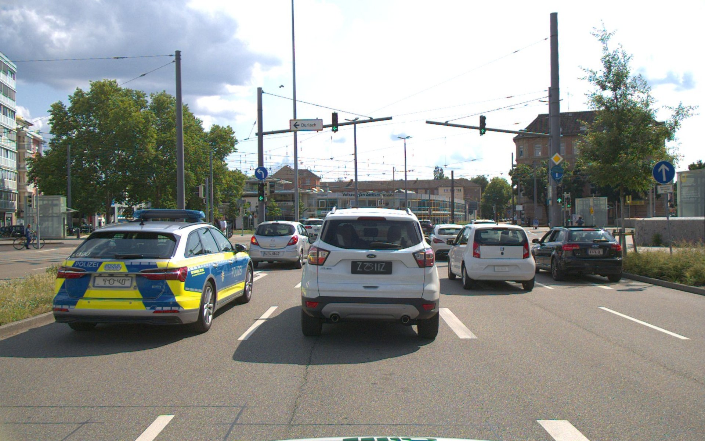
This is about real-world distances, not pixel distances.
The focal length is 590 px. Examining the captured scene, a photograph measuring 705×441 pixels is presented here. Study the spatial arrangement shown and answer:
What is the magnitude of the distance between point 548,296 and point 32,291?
10.2 meters

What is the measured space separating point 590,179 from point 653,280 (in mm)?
5277

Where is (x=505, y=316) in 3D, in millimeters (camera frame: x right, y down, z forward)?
(2398, 1548, 9646)

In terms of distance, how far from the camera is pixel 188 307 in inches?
286

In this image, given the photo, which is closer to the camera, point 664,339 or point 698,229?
point 664,339

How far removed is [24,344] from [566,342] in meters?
6.75

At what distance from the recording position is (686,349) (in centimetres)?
731

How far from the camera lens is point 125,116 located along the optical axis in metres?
76.6

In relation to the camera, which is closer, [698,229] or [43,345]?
[43,345]

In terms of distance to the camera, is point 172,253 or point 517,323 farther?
point 517,323

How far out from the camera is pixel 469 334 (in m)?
8.09

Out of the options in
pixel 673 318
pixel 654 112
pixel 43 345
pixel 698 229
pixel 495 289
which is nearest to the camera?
pixel 43 345

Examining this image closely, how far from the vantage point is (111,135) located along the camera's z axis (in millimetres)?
76460

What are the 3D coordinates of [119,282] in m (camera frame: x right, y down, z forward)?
(-2.81, 0.74, 6.97)

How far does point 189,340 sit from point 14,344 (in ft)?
6.73

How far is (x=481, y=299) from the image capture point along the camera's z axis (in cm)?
1187

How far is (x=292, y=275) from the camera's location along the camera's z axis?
16773mm

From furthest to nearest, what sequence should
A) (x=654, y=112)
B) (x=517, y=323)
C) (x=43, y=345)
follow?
(x=654, y=112)
(x=517, y=323)
(x=43, y=345)

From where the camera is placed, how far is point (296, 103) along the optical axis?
34.5m

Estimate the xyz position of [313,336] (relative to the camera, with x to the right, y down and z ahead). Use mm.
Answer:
(-577, 1464, 7602)

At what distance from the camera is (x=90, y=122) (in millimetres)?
79462

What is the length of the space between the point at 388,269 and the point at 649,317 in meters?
5.27

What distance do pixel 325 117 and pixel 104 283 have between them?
20.7m
